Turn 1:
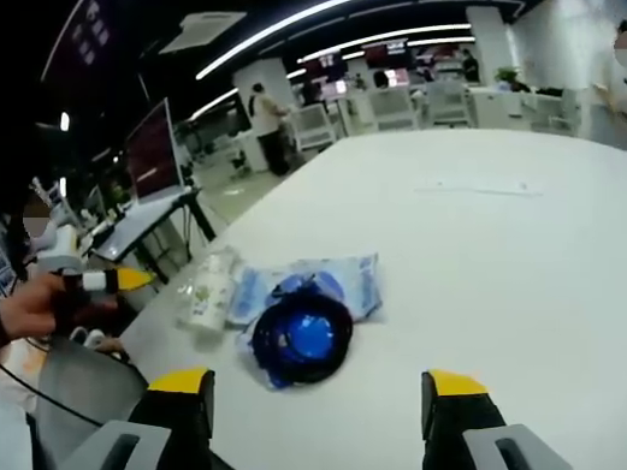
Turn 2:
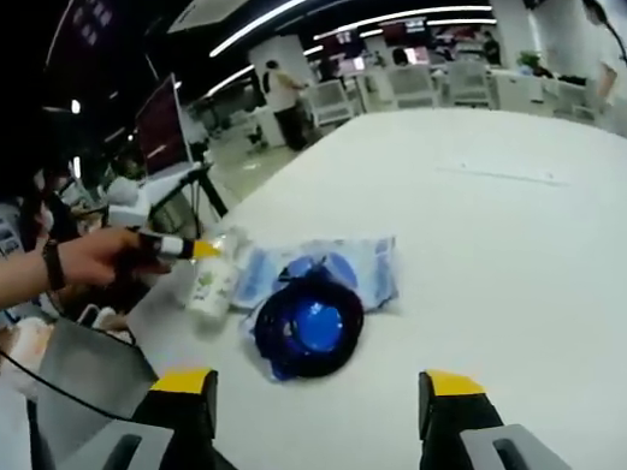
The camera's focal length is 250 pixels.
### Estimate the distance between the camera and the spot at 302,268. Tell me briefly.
Depth: 0.34 m.

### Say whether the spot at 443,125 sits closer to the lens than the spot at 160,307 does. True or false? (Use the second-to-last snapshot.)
false

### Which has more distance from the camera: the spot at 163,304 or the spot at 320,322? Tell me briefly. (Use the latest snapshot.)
The spot at 163,304 is farther.

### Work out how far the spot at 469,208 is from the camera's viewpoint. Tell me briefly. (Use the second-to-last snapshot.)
Around 0.41 m.

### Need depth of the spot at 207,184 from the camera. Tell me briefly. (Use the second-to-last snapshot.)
The spot at 207,184 sits about 4.09 m away.

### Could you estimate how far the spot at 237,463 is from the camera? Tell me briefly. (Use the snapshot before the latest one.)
Approximately 0.17 m.

